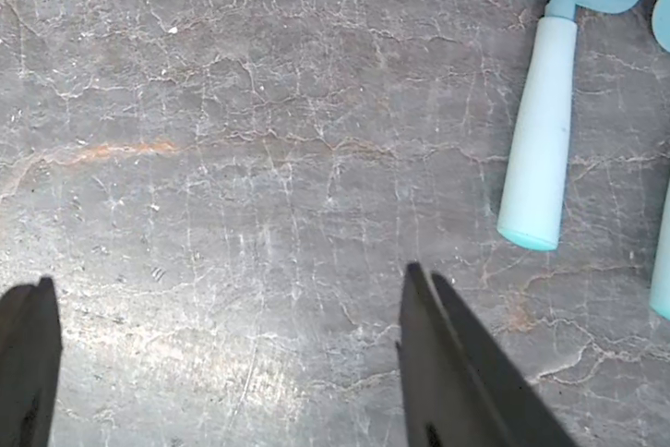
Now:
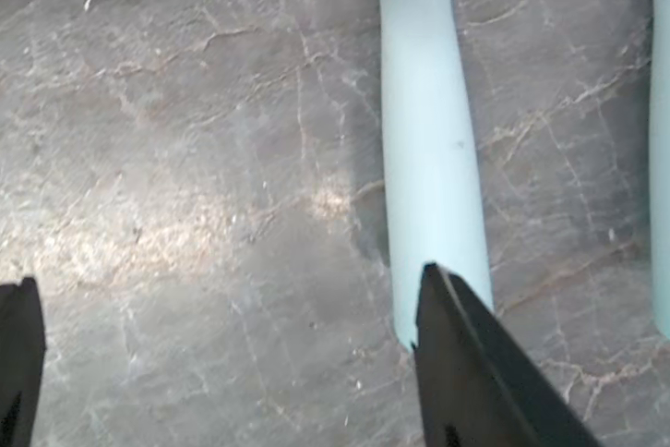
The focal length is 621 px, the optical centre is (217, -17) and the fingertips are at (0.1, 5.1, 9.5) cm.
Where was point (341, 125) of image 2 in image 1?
[489, 114]
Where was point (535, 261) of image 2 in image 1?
[581, 250]
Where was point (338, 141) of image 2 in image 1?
[485, 123]
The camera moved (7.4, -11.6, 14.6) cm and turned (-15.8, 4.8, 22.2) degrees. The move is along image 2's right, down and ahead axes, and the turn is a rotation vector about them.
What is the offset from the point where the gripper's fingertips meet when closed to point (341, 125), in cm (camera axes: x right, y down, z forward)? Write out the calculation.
Same point in image 1: (489, 114)
Lens distortion: small
Without the rotation = (489, 114) rotated by (15.8, -4.8, -22.2) degrees = (426, -155)
Disparity in y = -155 - 125 = -280 px
Pixels from centre = -155 - (-17) = -138 px
Depth = (focal length × move down - pixels from centre × move ahead) / disparity = (621 × (-11.6) - (-138) × 14.6) / (-280) = (-7203.6 - (-2014.8)) / (-280) = -5188.8 / (-280) = 18.5 cm
Right of the camera ≈ 3.7 cm
Down from the camera ≈ 3.9 cm
From the fingertips = (right, down, depth) - fingertips = (3.7, 3.9, 18.5) - (0.1, 5.1, 9.5) = (3.6, -1.2, 9.0) cm
Between the fingers? no
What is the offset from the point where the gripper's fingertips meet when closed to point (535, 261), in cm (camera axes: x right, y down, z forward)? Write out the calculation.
Same point in image 1: (581, 250)
Lens distortion: small
Without the rotation = (581, 250) rotated by (15.8, -4.8, -22.2) degrees = (536, -69)
Disparity in y = -69 - 261 = -330 px
Pixels from centre = -69 - (-17) = -52 px
Depth = (focal length × move down - pixels from centre × move ahead) / disparity = (621 × (-11.6) - (-52) × 14.6) / (-330) = (-7203.6 - (-759.2)) / (-330) = -6444.4 / (-330) = 19.5 cm
Right of the camera ≈ 10.0 cm
Down from the camera ≈ 8.2 cm
From the fingertips = (right, down, depth) - fingertips = (10.0, 8.2, 19.5) - (0.1, 5.1, 9.5) = (9.9, 3.1, 10.0) cm
Between the fingers? no
